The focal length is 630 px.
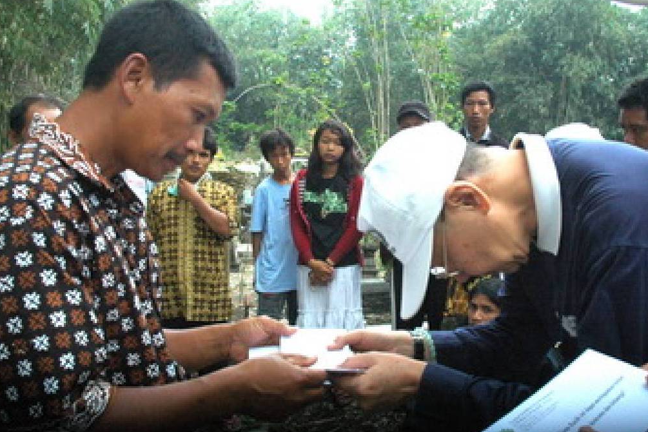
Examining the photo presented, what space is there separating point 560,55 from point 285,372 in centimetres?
1978

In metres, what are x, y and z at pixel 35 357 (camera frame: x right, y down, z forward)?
(-0.59, 0.29, 1.29)

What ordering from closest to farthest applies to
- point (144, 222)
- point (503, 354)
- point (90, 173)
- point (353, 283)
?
1. point (90, 173)
2. point (144, 222)
3. point (503, 354)
4. point (353, 283)

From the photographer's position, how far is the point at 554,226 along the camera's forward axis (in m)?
1.73

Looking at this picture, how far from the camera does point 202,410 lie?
160cm

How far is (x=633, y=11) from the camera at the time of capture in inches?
800

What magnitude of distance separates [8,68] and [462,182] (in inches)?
354

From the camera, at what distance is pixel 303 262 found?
5.26 meters

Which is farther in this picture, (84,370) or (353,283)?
(353,283)

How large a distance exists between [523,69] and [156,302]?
20.3m

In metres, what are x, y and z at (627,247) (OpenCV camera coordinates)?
(0.71, 0.07, 1.45)

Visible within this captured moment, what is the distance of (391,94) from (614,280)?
20.8 meters

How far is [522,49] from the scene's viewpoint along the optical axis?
19.9 m

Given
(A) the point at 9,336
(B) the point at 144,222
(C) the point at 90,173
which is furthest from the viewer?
(B) the point at 144,222

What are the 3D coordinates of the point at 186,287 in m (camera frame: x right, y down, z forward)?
(-1.03, 0.54, 4.70)

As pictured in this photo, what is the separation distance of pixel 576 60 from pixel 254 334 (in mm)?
18657

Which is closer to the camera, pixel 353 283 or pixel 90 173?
pixel 90 173

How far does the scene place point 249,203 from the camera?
1050 cm

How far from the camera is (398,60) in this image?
20697mm

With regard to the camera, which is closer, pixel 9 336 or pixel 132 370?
pixel 9 336

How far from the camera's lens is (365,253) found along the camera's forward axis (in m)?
7.80

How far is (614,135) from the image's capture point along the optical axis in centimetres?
1940

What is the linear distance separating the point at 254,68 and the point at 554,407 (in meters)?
28.0
